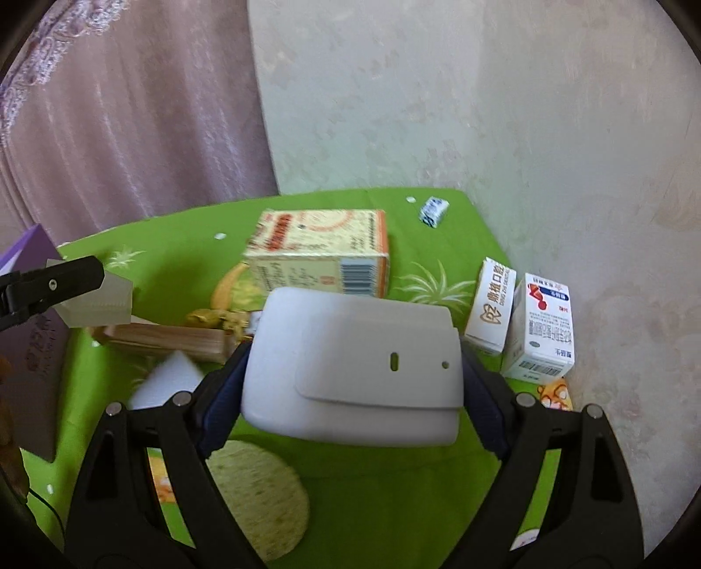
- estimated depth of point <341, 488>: 12cm.
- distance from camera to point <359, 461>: 13cm.
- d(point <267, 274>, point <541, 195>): 23cm.
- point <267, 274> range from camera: 19cm.
